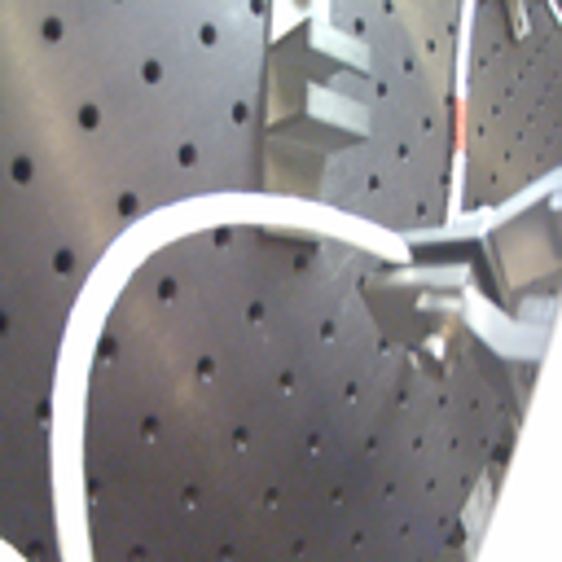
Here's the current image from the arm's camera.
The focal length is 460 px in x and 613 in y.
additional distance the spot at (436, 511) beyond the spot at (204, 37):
0.07 meters.
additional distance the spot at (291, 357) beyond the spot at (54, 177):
0.05 meters.
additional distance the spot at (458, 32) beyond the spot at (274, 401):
0.07 meters.
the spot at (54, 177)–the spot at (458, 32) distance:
0.23 meters.
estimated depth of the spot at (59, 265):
0.15 meters.
